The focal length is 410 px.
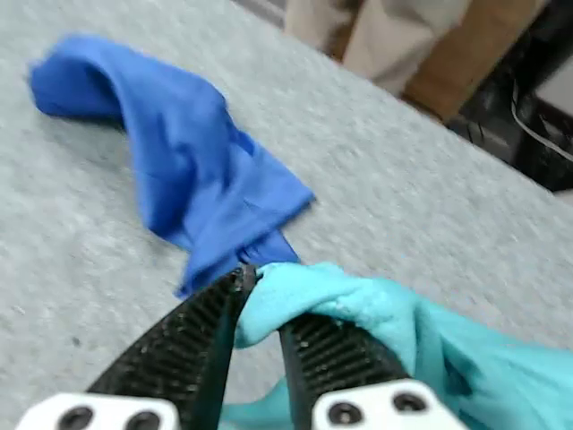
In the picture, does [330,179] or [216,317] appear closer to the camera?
[216,317]

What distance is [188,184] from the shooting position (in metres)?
0.339

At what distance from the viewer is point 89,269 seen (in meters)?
0.346

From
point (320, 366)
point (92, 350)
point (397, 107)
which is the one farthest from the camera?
point (397, 107)

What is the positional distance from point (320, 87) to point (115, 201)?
25.8 cm

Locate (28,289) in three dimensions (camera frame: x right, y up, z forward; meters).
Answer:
(-0.202, -0.064, 0.335)

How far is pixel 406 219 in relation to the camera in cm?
39.5

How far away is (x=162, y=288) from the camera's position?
345 millimetres

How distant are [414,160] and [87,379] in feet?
1.188

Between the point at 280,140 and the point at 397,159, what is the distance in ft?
0.408

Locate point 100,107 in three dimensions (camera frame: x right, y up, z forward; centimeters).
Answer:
(-16.9, 10.1, 39.8)

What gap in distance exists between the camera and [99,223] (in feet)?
1.200

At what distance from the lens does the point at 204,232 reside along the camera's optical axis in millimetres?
322

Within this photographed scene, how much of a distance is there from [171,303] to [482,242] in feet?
0.953

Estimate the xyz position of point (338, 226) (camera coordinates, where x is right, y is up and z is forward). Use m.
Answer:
(0.061, -0.014, 0.384)

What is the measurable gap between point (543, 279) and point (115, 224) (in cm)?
39.0

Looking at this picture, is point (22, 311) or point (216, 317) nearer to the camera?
point (216, 317)

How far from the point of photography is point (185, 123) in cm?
34.6

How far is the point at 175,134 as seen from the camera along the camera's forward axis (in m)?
0.335

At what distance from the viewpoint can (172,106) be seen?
349 mm

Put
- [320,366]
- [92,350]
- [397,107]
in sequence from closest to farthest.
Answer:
[320,366] → [92,350] → [397,107]

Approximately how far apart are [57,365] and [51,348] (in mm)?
15

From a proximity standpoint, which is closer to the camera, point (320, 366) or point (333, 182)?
point (320, 366)
